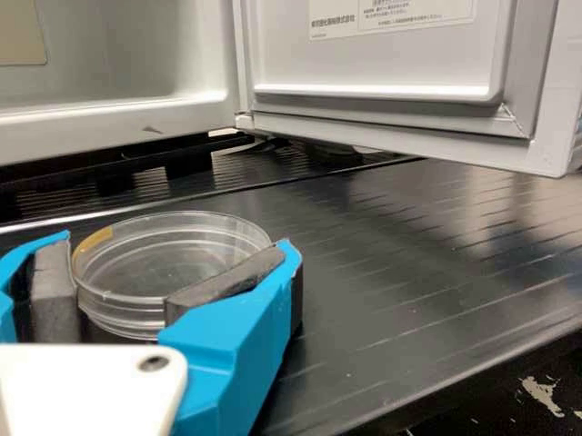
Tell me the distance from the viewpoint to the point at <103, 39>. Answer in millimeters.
613
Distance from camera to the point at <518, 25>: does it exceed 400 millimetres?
No.
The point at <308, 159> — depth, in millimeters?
473
